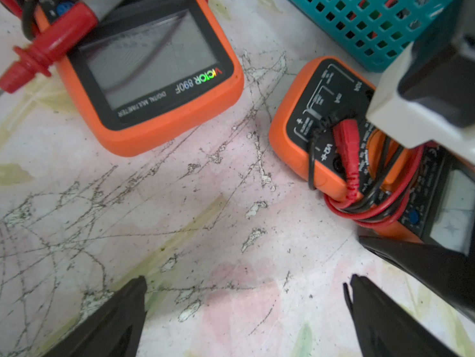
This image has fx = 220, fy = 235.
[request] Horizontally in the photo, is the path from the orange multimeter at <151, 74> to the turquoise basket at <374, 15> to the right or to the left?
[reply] Right
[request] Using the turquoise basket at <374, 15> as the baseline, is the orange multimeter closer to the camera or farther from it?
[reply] Closer
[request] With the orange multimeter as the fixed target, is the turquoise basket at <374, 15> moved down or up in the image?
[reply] Down
